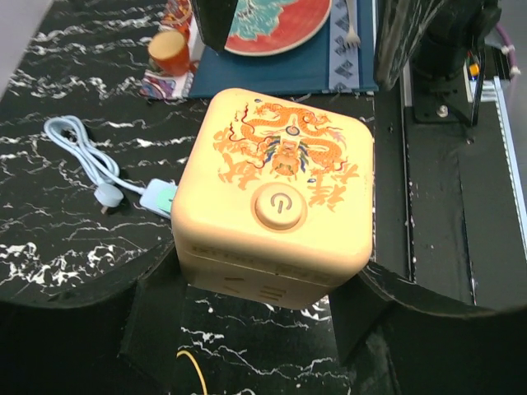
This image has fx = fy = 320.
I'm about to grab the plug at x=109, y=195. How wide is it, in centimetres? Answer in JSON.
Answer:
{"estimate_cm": 3}
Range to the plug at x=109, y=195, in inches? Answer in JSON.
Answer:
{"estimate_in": 18}
